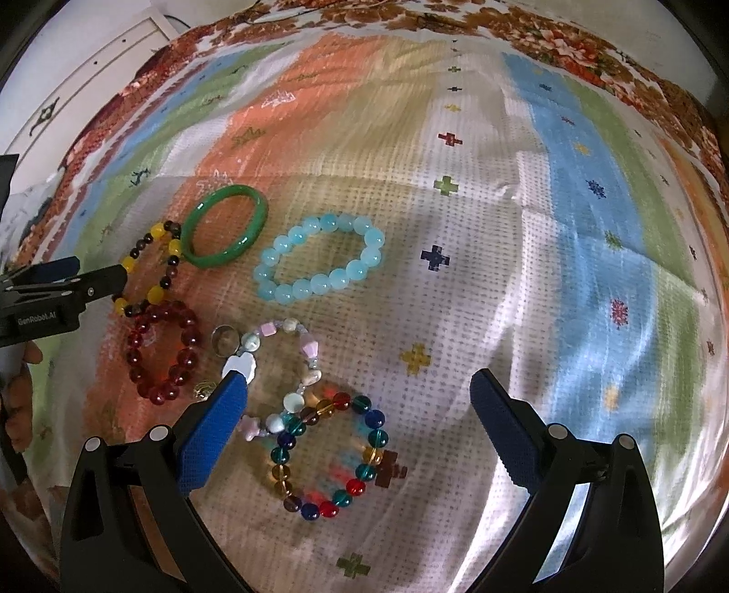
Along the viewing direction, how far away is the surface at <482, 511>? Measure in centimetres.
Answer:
10.1
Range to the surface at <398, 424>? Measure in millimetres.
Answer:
127
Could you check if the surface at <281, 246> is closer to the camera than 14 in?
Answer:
yes
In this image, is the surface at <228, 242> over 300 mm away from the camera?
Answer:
no
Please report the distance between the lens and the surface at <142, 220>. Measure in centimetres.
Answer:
20.0
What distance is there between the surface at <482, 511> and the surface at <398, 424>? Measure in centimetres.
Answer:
6.7
